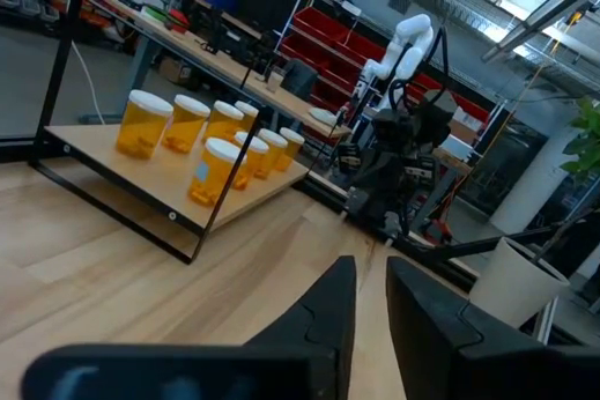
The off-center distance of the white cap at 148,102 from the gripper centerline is 22 cm left.
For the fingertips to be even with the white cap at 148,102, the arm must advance 32 cm.
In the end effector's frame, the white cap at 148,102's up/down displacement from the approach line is 3 cm up.
